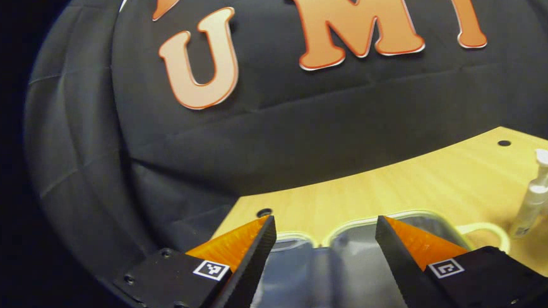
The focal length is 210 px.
In this image, the depth of the point at column 409, row 268 is roughly 7 cm.
Of the point at column 194, row 5 and the point at column 162, row 65, the one with the larger depth is the point at column 162, row 65.
The estimated depth of the point at column 184, row 79 from the camera is 59 cm.
Along the camera's viewing axis, the point at column 240, row 19 is 48 cm out.
